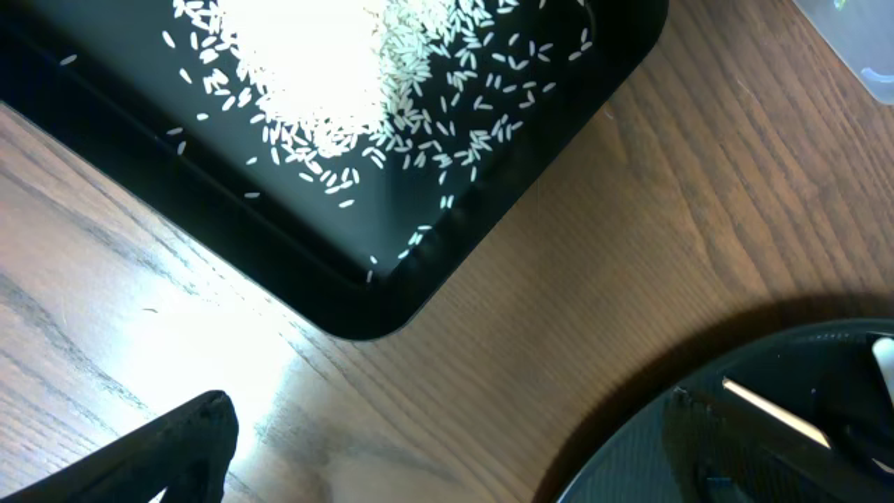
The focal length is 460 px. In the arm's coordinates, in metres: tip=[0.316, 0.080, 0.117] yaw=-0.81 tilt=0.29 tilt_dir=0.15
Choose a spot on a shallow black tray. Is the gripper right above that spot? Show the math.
Shallow black tray: at (98, 102)
Where the gripper would land: (407, 275)
Gap right in the image ≈ -0.120 m
Gap up in the image ≈ 0.071 m
Image right, in the arm's axes = (cos(yaw), sin(yaw)) = (cos(-0.81), sin(-0.81)) = (0.689, -0.724)
Image up, in the arm's axes = (-sin(yaw), cos(yaw)) = (0.724, 0.689)
Move = gap right × image right + gap up × image up = -0.120 × (0.689, -0.724) + 0.071 × (0.724, 0.689) = (-0.031, 0.136) m
Target = tip + move = (0.316, 0.080) + (-0.031, 0.136) = (0.285, 0.216) m
Length of the move = √((-0.031)² + 0.136²) = 0.139 m
Lined up (within 0.02 m)? 0.139 ≥ 0.02, so no
